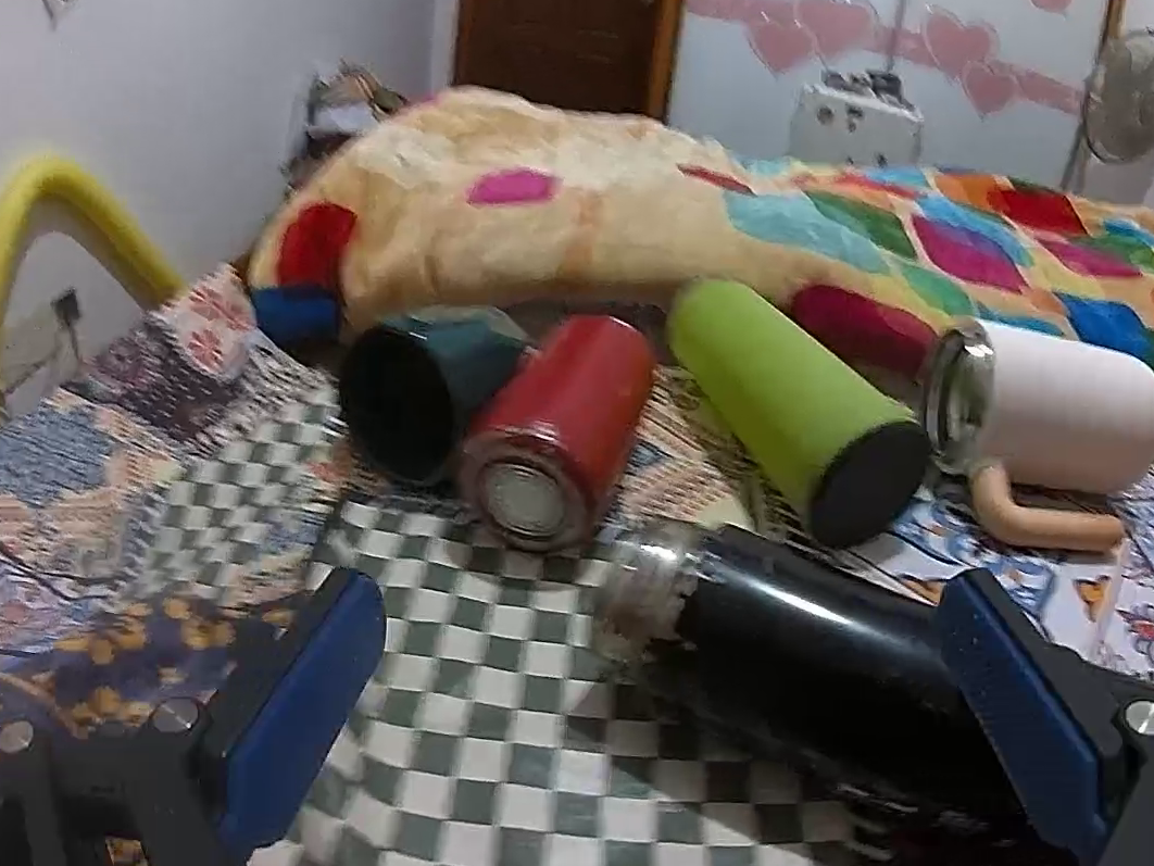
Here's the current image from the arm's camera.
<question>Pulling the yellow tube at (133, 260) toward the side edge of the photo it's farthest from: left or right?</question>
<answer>right</answer>
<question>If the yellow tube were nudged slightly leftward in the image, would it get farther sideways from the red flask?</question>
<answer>yes</answer>
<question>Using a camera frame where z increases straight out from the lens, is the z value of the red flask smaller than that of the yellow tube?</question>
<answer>yes</answer>
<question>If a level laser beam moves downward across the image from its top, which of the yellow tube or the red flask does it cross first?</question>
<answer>the yellow tube</answer>
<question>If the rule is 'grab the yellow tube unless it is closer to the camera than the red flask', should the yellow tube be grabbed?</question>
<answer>yes</answer>
